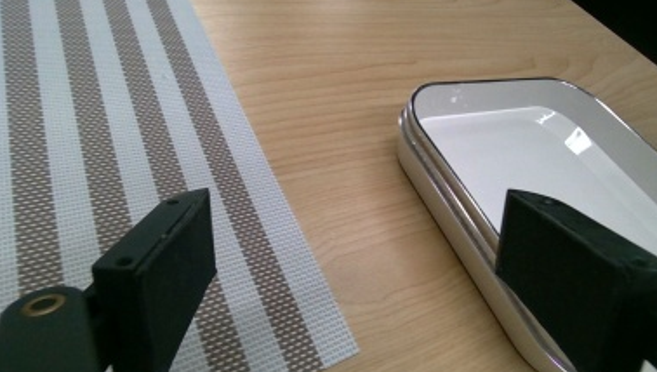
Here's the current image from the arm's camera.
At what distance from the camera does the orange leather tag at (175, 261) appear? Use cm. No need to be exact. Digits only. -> not in the image
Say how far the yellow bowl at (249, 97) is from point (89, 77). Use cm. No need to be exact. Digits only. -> not in frame
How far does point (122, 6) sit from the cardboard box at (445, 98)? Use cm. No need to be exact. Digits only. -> no cardboard box in view
